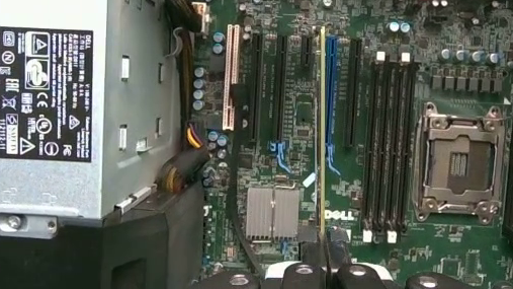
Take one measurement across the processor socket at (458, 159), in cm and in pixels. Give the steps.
Actual span ≈ 8.2 cm
Endpoints: (456, 213), (461, 116)
Span in pixels = √((461 − 456)² + (213 − 116)²) = 97 px
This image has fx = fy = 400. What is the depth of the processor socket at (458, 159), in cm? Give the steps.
Distance from the camera = focal length × actual span / span in pixels = 400 × 8.2 / 97 = 33.8 cm
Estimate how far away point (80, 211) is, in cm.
19.7
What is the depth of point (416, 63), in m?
0.320
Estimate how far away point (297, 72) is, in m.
0.337
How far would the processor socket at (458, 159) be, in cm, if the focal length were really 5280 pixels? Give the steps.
Distance from the camera = focal length × actual span / span in pixels = 5280 × 8.2 / 97 = 446.4 cm
